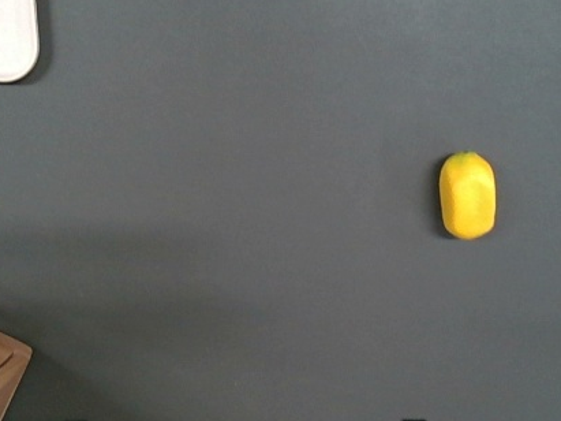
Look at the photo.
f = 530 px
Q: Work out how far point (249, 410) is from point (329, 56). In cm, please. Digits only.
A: 37.9
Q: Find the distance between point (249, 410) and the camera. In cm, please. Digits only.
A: 57.0
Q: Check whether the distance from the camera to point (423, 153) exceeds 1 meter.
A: no
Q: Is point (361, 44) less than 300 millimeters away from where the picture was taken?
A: no
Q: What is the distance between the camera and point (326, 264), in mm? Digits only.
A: 532
